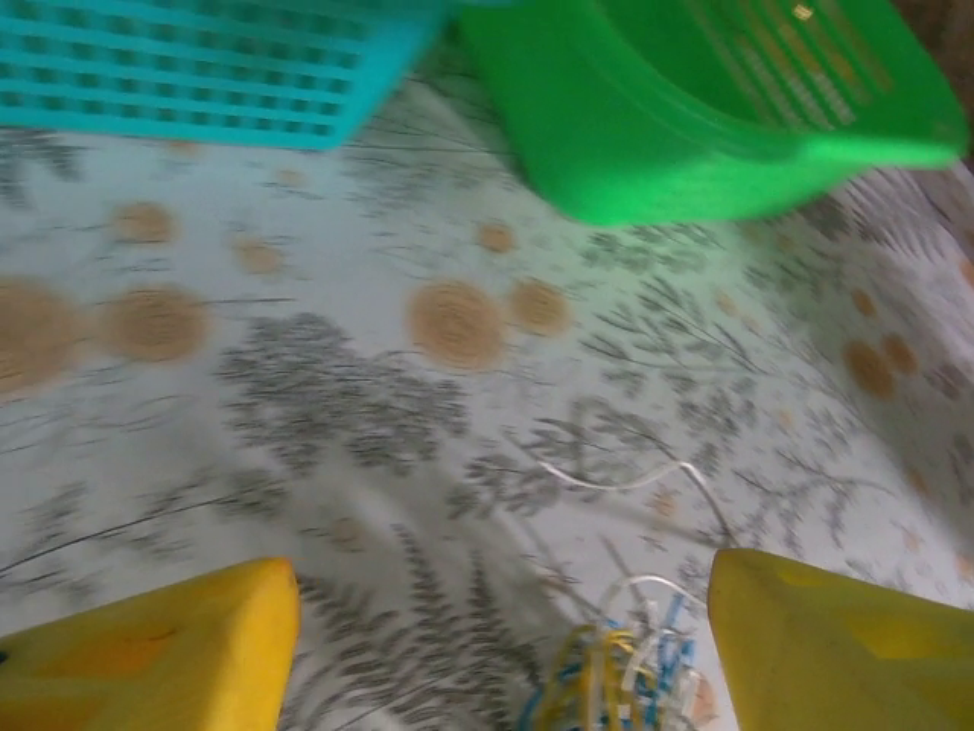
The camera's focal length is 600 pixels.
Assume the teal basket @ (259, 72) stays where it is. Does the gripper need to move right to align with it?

No.

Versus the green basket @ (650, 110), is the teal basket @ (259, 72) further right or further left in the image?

left

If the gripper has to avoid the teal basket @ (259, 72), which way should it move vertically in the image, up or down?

down

